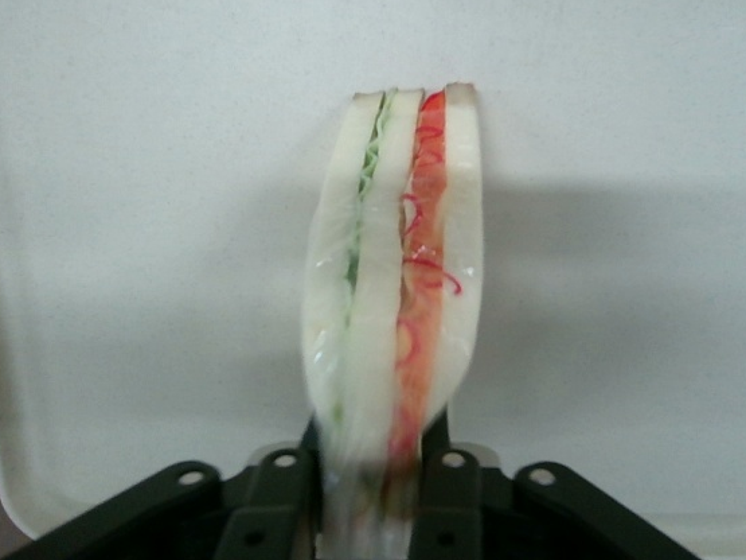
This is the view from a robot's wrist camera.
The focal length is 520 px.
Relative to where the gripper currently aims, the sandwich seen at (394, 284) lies 0.00 meters right and 0.05 meters up.
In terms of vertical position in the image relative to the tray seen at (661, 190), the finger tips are further down.
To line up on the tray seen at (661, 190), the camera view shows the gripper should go up.
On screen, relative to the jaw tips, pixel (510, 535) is lower.
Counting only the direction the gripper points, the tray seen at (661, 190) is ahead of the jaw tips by 0.06 meters.
